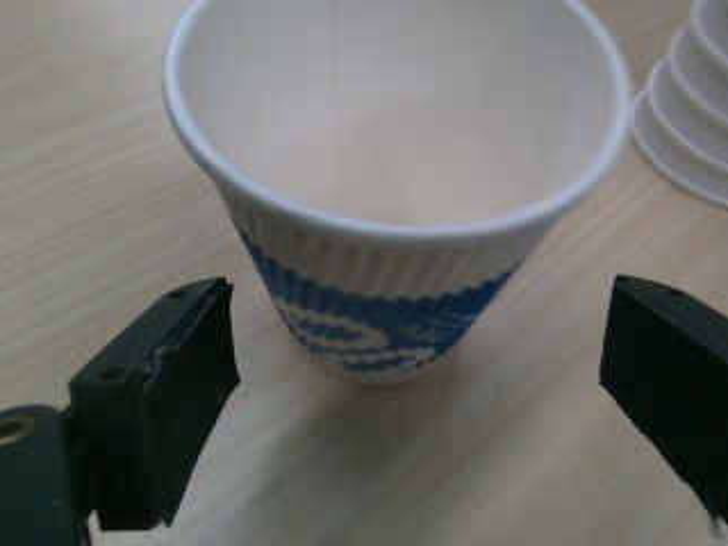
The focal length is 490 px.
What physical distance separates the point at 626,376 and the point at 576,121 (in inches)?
1.94

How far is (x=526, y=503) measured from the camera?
0.429ft

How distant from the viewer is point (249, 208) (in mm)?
75

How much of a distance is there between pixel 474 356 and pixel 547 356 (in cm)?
2.3

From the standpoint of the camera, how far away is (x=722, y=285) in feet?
0.561

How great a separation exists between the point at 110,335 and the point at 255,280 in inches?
1.84

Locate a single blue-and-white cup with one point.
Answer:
(390, 192)

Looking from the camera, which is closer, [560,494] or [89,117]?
[560,494]

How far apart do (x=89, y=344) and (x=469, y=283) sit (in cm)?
12.1

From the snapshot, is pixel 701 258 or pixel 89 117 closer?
pixel 701 258

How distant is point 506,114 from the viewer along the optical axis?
0.377ft

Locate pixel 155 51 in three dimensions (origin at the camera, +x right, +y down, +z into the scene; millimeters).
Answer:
(-95, -101, 224)

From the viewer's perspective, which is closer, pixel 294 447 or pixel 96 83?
pixel 294 447

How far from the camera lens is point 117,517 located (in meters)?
0.068

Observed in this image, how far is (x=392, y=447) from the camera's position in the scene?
0.137 metres

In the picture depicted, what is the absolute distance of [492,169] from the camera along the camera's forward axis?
0.404 feet

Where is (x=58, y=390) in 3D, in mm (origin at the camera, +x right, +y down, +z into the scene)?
(-88, 34, 141)

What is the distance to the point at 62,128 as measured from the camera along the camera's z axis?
0.641ft
